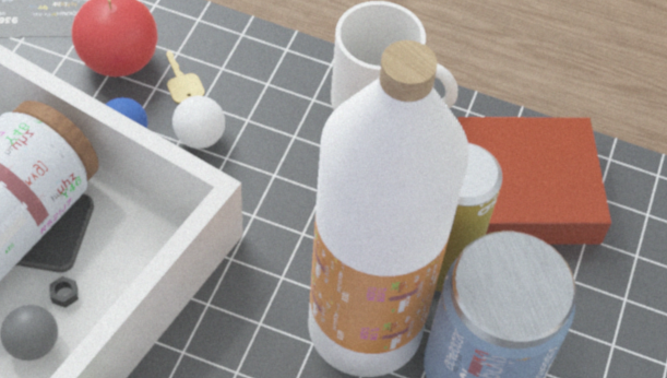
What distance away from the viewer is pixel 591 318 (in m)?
0.856

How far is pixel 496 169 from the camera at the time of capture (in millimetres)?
766

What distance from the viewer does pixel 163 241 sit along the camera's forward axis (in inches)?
34.33

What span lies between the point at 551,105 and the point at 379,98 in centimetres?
142.7

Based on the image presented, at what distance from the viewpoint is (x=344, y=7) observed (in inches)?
81.85

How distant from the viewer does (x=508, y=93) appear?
78.15 inches

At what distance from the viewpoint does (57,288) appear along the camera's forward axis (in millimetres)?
840

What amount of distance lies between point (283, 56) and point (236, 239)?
19.6 centimetres

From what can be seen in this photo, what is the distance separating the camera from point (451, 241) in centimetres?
79.5

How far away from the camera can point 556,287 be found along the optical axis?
2.346 ft

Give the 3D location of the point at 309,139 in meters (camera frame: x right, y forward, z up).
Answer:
(-0.020, 0.937, 0.042)

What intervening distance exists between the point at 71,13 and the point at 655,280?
558 millimetres

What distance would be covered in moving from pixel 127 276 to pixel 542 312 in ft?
1.076

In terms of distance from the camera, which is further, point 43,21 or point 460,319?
point 43,21

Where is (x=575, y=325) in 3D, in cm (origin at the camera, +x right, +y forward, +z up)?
(18.9, 85.2, -10.6)
